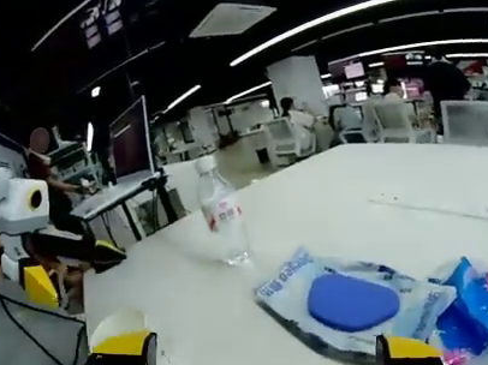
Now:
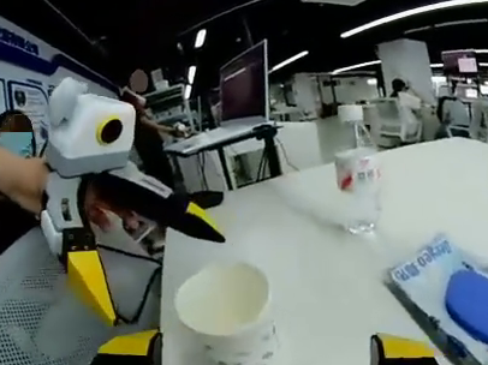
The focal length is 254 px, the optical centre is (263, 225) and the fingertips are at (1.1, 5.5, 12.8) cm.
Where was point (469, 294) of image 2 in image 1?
[330, 294]
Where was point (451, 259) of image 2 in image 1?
[312, 268]
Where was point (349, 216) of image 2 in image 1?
[223, 251]
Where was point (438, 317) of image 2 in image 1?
[297, 320]
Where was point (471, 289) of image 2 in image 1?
[333, 290]
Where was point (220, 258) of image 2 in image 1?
[124, 307]
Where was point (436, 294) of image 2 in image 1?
[299, 301]
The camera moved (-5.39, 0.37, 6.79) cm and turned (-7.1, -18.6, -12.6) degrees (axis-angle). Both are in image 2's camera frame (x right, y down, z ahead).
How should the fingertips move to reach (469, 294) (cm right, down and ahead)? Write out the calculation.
Same point in image 1: (330, 294)
Lens distortion: too large to triangulate
Estimated depth ≈ 17.5 cm
Right of the camera ≈ 19.6 cm
Down from the camera ≈ 6.6 cm
From the fingertips = (right, down, depth) − fingertips = (19.6, 6.6, 17.5) − (1.1, 5.5, 12.8) = (18.5, 1.1, 4.7) cm
Between the fingers? no
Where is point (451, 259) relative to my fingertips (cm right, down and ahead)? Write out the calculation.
Same point in image 1: (312, 268)
Lens distortion: too large to triangulate
Estimated depth ≈ 22.6 cm
Right of the camera ≈ 21.1 cm
Down from the camera ≈ 3.9 cm
From the fingertips = (right, down, depth) − fingertips = (21.1, 3.9, 22.6) − (1.1, 5.5, 12.8) = (20.0, -1.6, 9.8) cm
Between the fingers? no
